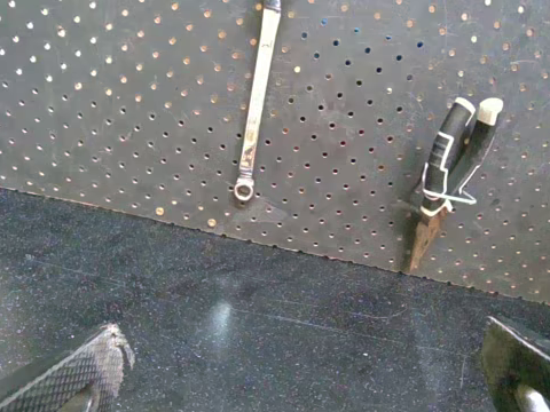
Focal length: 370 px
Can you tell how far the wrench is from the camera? I'd estimate 31.5cm.
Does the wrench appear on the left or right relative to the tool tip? Left.
